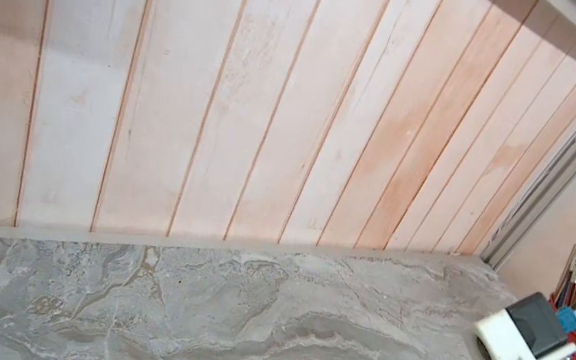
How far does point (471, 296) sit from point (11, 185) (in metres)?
0.60

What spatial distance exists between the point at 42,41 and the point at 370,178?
15.28 inches

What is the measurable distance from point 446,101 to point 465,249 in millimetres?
344

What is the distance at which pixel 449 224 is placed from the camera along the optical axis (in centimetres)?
76.1

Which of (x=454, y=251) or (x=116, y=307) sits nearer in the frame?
(x=116, y=307)

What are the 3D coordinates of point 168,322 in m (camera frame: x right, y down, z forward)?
(-0.103, 0.118, 0.402)

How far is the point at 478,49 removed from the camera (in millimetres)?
574

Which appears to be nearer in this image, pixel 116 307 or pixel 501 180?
pixel 116 307

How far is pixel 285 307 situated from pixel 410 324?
0.18 m

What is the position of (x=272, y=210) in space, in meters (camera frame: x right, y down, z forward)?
(-0.016, 0.039, 0.574)

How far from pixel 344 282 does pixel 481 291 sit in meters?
0.28

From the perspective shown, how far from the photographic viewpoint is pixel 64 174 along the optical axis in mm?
444

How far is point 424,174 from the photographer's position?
2.164ft

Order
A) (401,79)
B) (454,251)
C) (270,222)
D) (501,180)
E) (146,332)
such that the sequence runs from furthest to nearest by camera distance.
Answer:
1. (454,251)
2. (501,180)
3. (270,222)
4. (401,79)
5. (146,332)

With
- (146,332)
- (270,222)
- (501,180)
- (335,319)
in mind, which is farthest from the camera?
(501,180)

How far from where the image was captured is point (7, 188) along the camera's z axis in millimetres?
430

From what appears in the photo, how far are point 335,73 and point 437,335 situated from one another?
325 mm

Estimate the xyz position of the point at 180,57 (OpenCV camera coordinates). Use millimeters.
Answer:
(-92, -97, 433)

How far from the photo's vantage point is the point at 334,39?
19.13 inches

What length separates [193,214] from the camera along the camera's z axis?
52.7 cm

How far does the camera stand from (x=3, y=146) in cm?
41.1

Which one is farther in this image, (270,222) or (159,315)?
(270,222)

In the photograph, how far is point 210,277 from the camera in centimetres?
46.9
